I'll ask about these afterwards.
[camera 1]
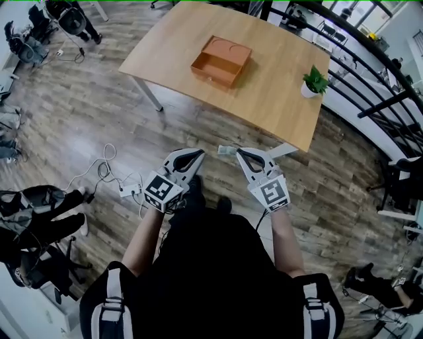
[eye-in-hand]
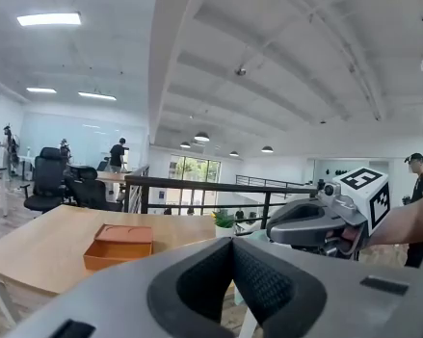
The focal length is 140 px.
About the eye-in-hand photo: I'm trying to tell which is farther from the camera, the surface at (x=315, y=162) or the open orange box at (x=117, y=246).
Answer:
The surface at (x=315, y=162)
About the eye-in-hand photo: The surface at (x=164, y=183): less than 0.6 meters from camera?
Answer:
Nope
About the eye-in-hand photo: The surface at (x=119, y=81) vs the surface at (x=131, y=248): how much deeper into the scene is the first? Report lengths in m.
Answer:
3.64 meters
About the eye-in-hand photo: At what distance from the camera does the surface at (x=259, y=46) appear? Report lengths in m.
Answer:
2.26 meters
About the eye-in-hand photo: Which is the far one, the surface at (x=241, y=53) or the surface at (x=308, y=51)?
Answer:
The surface at (x=241, y=53)
